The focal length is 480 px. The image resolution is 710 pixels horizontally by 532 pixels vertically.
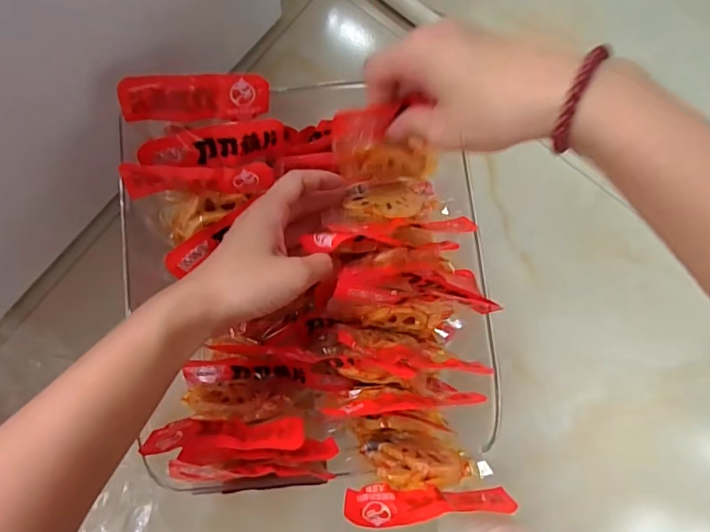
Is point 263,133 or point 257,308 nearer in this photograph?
point 257,308

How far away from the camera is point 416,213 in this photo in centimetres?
35.3

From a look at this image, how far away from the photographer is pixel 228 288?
0.849 ft

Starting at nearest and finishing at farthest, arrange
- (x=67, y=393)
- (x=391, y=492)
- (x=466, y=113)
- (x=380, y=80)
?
(x=67, y=393), (x=466, y=113), (x=380, y=80), (x=391, y=492)

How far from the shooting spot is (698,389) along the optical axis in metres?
0.444

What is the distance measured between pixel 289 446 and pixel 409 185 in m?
0.214

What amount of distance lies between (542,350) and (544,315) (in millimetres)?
35

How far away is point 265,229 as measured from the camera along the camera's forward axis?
0.938 feet

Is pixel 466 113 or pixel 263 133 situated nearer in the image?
pixel 466 113

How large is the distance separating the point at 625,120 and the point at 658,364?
0.332m

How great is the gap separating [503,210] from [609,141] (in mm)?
287

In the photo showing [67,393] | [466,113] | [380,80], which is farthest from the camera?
[380,80]

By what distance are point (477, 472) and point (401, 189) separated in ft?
0.696

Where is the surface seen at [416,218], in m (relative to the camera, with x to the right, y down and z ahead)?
(0.045, -0.035, 0.353)

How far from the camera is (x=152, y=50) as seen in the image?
0.428 m

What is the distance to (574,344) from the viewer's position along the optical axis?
0.486 m

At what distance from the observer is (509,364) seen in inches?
19.31

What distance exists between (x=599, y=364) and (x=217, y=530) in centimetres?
39.6

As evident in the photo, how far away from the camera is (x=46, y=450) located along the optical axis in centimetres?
19.0

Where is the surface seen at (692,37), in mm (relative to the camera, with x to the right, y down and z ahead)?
(368, -251, 546)

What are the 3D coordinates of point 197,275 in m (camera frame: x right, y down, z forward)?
(-0.088, 0.005, 0.261)

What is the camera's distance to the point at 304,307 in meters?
0.400

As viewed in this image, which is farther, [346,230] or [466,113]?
[346,230]
